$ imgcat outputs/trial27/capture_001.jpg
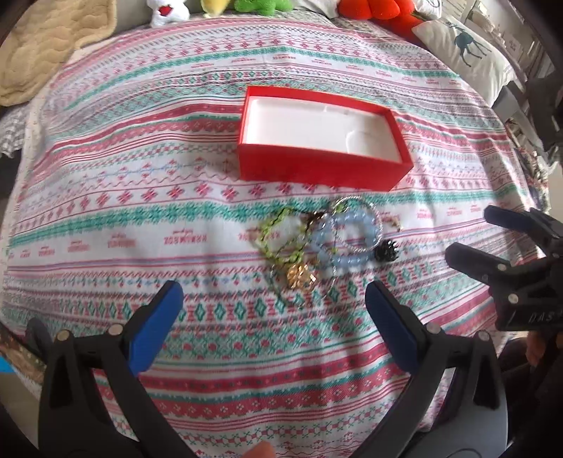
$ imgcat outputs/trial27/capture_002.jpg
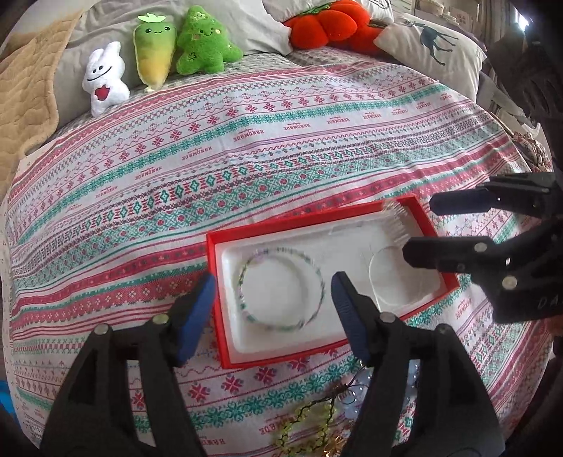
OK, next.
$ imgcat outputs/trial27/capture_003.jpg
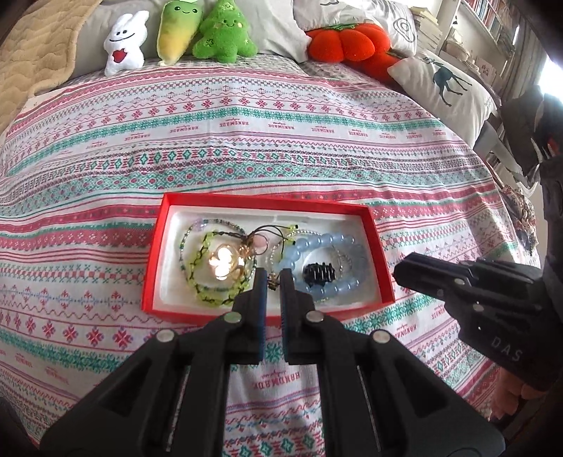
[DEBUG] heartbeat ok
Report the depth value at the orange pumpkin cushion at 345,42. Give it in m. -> around 0.487 m
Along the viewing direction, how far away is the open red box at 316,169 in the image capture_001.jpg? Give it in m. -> around 0.203 m
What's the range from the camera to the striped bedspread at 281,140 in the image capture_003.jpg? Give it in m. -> around 0.289 m
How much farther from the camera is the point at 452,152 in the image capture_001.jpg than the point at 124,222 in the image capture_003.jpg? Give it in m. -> 0.104 m
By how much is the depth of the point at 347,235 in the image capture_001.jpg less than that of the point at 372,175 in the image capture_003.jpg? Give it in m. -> 0.078 m
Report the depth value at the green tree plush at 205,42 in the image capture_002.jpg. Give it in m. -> around 0.345 m
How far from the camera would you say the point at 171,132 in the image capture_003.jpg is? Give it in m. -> around 0.255 m
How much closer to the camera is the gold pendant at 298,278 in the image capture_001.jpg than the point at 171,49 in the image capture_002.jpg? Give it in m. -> 0.154 m
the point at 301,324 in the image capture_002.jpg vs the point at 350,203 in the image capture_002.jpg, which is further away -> the point at 350,203 in the image capture_002.jpg
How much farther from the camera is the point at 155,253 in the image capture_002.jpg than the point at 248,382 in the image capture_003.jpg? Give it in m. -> 0.042 m
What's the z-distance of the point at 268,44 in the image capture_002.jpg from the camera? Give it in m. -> around 0.497 m
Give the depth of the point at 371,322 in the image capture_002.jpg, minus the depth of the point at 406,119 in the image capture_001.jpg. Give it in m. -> -0.210 m
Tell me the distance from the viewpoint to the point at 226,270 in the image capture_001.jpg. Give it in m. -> around 0.185 m
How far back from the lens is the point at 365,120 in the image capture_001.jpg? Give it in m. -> around 0.223 m
